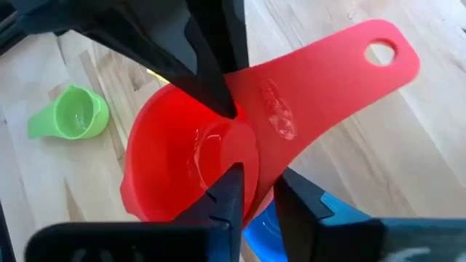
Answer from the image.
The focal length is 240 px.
How far away from the viewer does the green cup seen at (71, 119) sit?
A. 31.1 centimetres B. 124.2 centimetres C. 62.1 centimetres

A. 31.1 centimetres

What width must the gripper clear to close on the green cup seen at (71, 119)?
A. 6.7 centimetres B. 3.4 centimetres C. 1.7 centimetres

A. 6.7 centimetres

What is the depth value of the red cup seen at (188, 143)?
A. 29.4 centimetres B. 61.8 centimetres C. 13.9 centimetres

C. 13.9 centimetres

